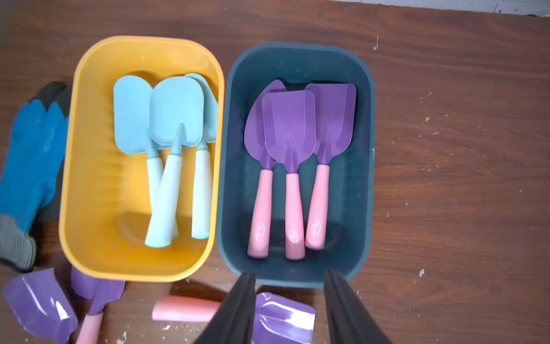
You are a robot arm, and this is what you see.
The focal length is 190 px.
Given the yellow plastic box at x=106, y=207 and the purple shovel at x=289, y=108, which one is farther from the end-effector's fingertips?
yellow plastic box
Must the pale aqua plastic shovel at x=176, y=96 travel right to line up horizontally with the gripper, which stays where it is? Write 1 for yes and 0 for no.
1
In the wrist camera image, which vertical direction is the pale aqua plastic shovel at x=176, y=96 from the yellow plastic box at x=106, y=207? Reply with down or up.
up
